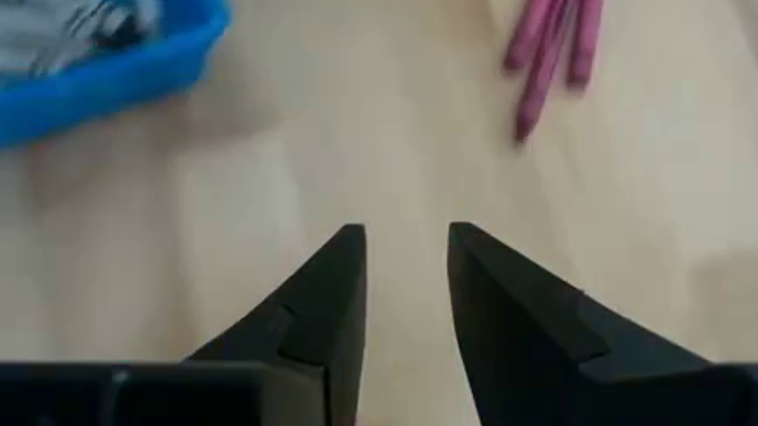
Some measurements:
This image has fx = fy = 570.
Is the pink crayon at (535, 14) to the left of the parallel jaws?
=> no
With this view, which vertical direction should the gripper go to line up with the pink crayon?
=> up
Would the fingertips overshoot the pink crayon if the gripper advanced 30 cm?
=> yes
